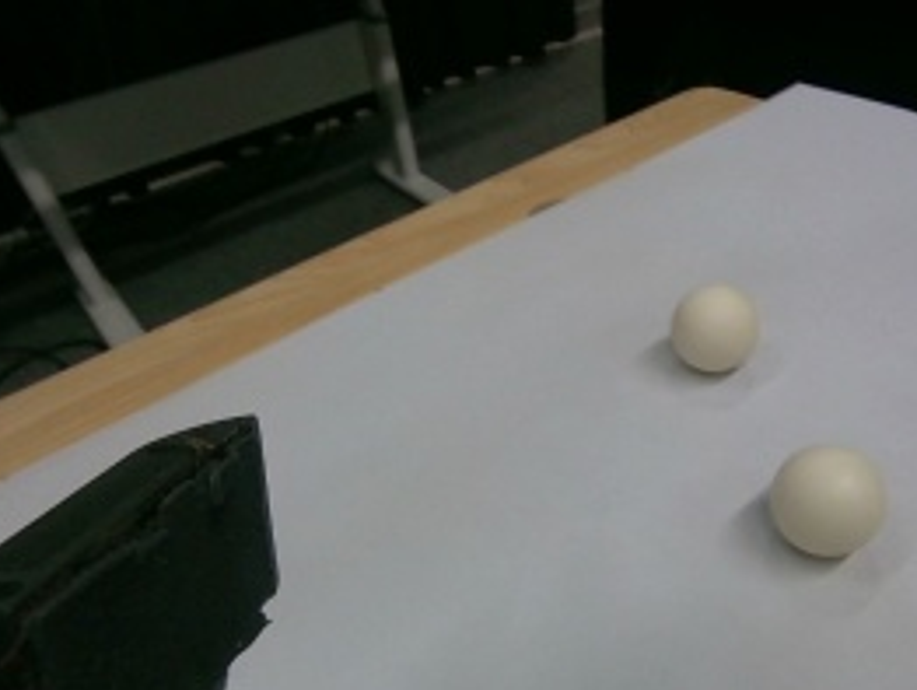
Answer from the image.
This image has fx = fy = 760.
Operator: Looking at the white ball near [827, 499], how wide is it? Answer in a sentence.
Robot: The physical width of the white ball near [827, 499] comes out to 1.5in.
